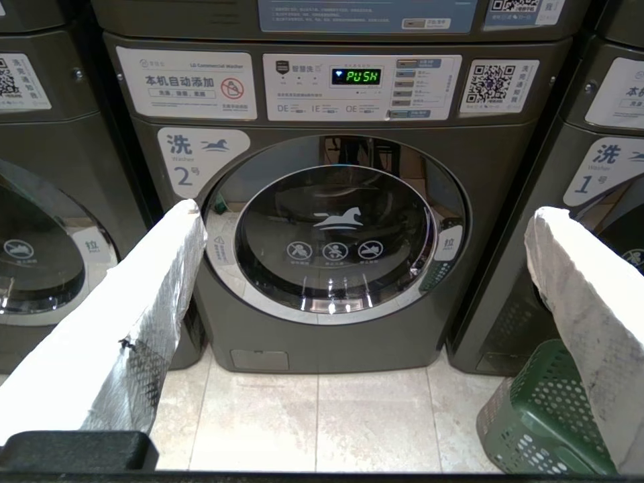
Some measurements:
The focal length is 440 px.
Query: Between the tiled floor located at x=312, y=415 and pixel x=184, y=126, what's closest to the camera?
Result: pixel x=184, y=126
